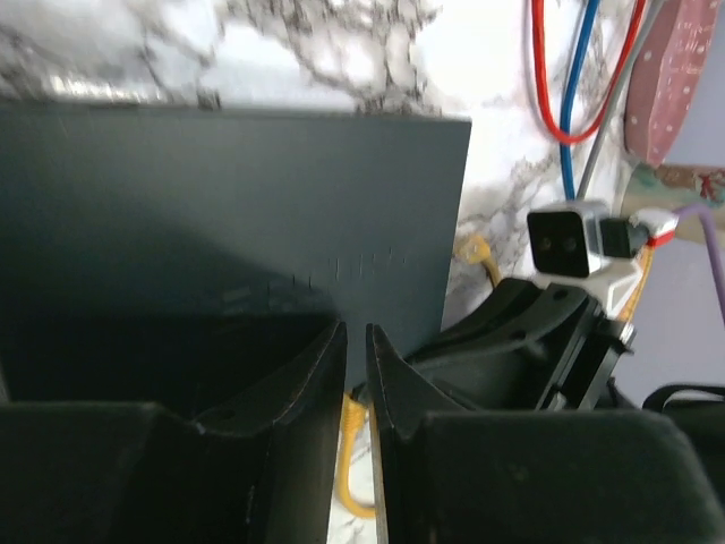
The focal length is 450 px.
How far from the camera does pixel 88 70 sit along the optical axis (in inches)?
3.90

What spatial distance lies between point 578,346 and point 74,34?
0.218m

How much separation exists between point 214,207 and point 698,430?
24.2cm

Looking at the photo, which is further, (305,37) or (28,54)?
(305,37)

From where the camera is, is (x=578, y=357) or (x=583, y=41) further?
(x=583, y=41)

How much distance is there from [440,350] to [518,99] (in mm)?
152

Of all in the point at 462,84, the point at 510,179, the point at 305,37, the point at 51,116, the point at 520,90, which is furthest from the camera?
the point at 510,179

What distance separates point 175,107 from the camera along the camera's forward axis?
0.378 feet

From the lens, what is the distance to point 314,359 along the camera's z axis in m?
0.108

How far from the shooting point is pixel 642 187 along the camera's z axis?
0.490m

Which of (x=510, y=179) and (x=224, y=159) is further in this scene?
(x=510, y=179)

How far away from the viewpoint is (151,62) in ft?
0.354

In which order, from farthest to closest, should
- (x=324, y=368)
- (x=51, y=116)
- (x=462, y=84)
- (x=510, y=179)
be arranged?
(x=510, y=179) → (x=462, y=84) → (x=324, y=368) → (x=51, y=116)

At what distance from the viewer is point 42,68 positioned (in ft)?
0.306

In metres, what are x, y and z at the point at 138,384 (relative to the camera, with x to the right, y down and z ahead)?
(-0.054, 0.025, 0.104)

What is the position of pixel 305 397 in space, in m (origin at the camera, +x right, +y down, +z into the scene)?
(-0.012, 0.023, 0.085)

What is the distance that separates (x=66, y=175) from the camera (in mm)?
81

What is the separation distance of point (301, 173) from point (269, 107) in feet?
0.099

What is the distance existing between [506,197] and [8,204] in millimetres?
254

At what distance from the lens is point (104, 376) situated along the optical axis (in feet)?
0.320

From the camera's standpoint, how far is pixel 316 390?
0.297 feet

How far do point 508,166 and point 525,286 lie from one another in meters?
0.076

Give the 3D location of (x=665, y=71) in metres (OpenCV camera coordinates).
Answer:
(0.307, -0.210, 0.448)
